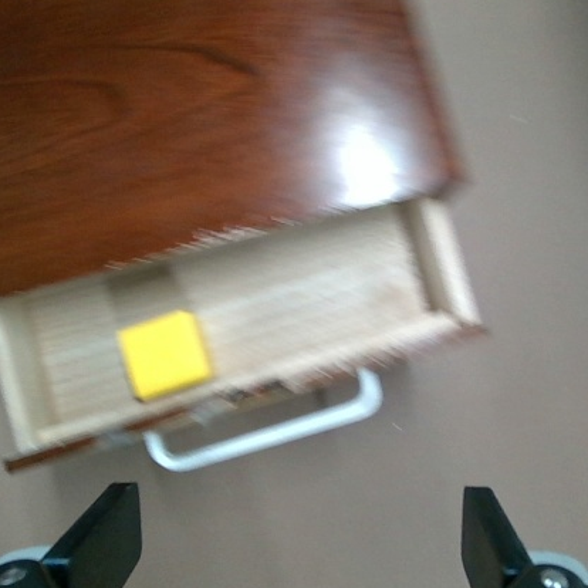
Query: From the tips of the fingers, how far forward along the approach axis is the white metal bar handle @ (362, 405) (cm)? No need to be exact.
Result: 25 centimetres
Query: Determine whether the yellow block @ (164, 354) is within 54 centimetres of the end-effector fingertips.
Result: yep
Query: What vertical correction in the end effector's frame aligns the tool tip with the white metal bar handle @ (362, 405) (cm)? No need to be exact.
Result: down 5 centimetres
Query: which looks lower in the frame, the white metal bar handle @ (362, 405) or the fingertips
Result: the fingertips
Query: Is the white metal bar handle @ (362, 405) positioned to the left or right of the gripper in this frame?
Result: right
